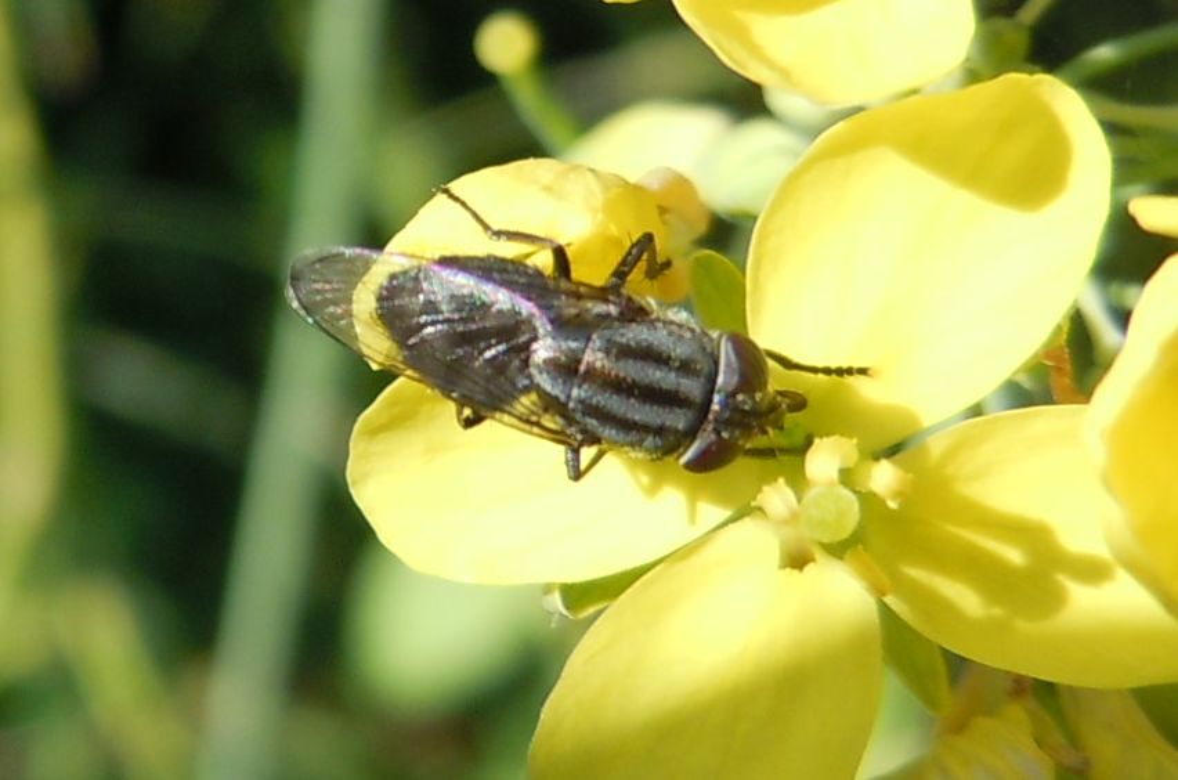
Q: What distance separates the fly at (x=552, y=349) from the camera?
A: The camera sees the fly at (x=552, y=349) at a depth of 5.4 centimeters.
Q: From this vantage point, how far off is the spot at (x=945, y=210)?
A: The z-distance from the camera to the spot at (x=945, y=210) is 5.0 centimeters.
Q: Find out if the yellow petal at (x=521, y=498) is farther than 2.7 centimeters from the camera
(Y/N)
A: Y
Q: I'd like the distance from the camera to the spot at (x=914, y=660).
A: The estimated depth of the spot at (x=914, y=660) from the camera is 5.3 centimeters.
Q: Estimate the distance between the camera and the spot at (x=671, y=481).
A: The spot at (x=671, y=481) is at a depth of 5.4 centimeters.
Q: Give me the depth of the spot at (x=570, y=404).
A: Seen from the camera, the spot at (x=570, y=404) lies at a depth of 5.3 centimeters.
